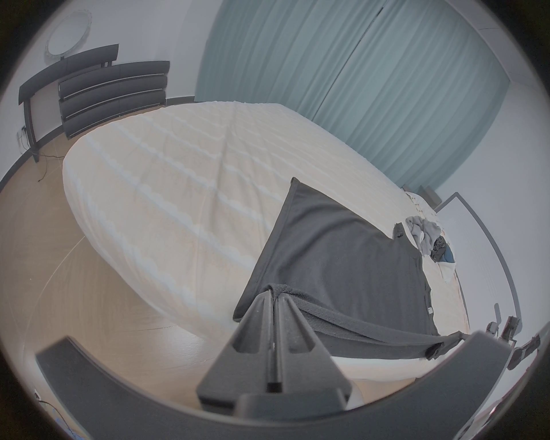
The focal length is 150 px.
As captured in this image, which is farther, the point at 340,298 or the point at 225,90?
the point at 225,90

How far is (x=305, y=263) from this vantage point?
221 mm

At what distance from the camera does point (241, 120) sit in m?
0.481

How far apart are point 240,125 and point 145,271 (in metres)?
0.490

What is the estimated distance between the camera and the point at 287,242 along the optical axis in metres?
0.231

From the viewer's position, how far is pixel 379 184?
76.4 centimetres

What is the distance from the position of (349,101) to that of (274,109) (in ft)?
2.870

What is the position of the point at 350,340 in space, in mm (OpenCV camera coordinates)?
(108, 170, 159)

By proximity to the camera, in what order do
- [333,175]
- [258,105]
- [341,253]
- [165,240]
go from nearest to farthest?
1. [165,240]
2. [341,253]
3. [333,175]
4. [258,105]

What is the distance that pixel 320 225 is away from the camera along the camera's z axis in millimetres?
284

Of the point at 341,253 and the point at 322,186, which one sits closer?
the point at 341,253

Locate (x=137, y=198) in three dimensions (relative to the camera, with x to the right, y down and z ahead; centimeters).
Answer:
(-19.7, -3.1, 16.7)

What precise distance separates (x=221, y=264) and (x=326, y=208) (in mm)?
254

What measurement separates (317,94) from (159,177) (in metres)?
1.658

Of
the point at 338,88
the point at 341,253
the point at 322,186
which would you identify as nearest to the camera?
the point at 341,253

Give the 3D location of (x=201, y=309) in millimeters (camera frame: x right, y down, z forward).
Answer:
(-82, 101, 143)

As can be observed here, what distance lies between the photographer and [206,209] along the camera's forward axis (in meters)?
0.206

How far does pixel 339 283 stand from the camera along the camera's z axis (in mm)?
223

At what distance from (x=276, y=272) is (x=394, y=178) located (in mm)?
1923

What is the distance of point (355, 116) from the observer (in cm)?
117.8

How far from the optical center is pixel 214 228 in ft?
0.645

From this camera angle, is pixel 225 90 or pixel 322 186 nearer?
pixel 322 186

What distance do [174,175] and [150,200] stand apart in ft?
0.209
